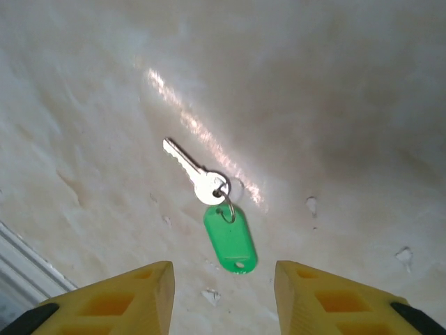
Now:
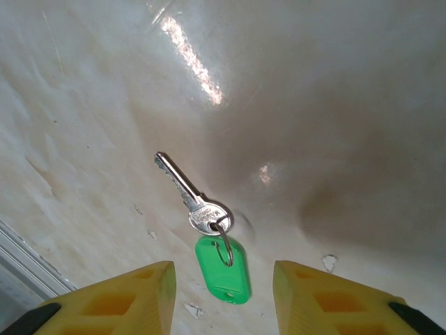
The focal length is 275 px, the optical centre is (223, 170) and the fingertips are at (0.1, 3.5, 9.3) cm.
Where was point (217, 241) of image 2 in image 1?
[220, 208]
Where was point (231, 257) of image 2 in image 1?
[233, 214]
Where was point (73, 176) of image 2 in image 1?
[97, 180]
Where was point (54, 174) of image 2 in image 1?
[80, 182]
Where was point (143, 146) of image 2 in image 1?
[154, 136]
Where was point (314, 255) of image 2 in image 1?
[299, 202]
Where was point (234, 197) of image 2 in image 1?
[230, 163]
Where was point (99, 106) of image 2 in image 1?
[118, 111]
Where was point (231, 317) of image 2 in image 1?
[244, 293]
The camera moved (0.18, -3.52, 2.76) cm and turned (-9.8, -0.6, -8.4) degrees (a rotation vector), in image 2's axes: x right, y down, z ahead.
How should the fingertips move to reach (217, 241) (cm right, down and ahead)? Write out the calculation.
In image 1: (220, 208)
Lens distortion: small
Without the rotation = (220, 208) rotated by (9.8, 0.6, 8.4) degrees = (221, 160)
Parallax in y = 160 - 241 = -81 px
Pixels from centre = 160 - 170 = -10 px
Depth = (focal length × move down - pixels from centre × move ahead) / parallax = (275 × (-3.52) - (-10) × 2.76) / (-81) = (-968 - (-27.6)) / (-81) = -940.4 / (-81) = 11.6 cm
Right of the camera = (x - centre x) × depth / focal length = (217 - 223) × 11.6 / 275 = -0.3 cm
Down from the camera = (y - centre y) × depth / focal length = (241 - 170) × 11.6 / 275 = 3.0 cm
Offset = (right, down, depth) - fingertips = (-0.3, 3.0, 11.6) - (0.1, 3.5, 9.3) = (-0.4, -0.5, 2.3) cm
Between the fingers? no
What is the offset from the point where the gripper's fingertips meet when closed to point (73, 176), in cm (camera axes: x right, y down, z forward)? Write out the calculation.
In image 1: (97, 180)
Lens distortion: small
Without the rotation = (97, 180) rotated by (9.8, 0.6, 8.4) degrees = (102, 114)
Parallax in y = 114 - 176 = -62 px
Pixels from centre = 114 - 170 = -56 px
Depth = (focal length × move down - pixels from centre × move ahead) / parallax = (275 × (-3.52) - (-56) × 2.76) / (-62) = (-968 - (-154.56)) / (-62) = -813.44 / (-62) = 13.1 cm
Right of the camera = (x - centre x) × depth / focal length = (73 - 223) × 13.1 / 275 = -7.1 cm
Down from the camera = (y - centre y) × depth / focal length = (176 - 170) × 13.1 / 275 = 0.3 cm
Offset = (right, down, depth) - fingertips = (-7.1, 0.3, 13.1) - (0.1, 3.5, 9.3) = (-7.2, -3.2, 3.8) cm
Between the fingers? no
